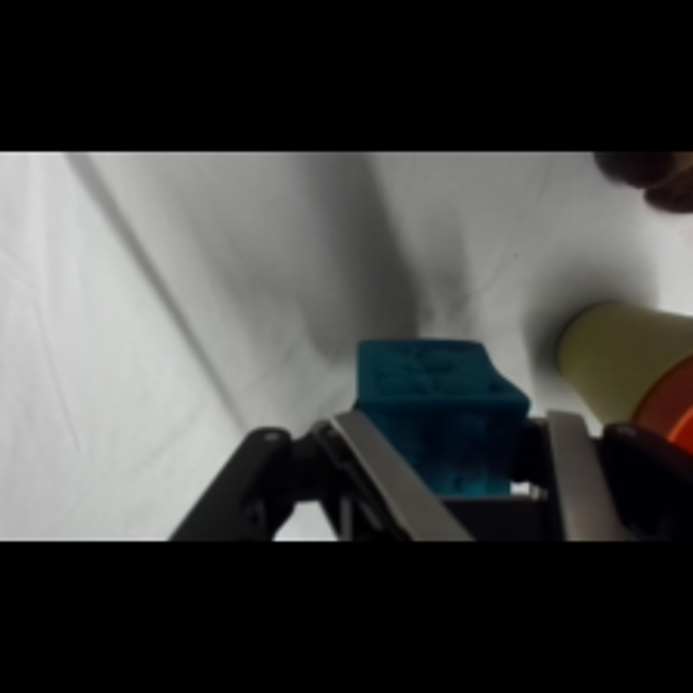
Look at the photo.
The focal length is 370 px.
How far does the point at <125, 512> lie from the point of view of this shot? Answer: The depth is 28.1 centimetres.
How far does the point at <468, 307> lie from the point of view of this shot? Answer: The depth is 22.5 centimetres.
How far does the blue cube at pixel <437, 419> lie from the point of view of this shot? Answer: The depth is 11.9 centimetres.
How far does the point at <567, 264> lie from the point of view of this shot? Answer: The depth is 21.6 centimetres.
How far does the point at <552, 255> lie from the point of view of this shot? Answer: The depth is 21.4 centimetres.
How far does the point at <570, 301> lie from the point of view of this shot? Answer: The depth is 22.6 centimetres.
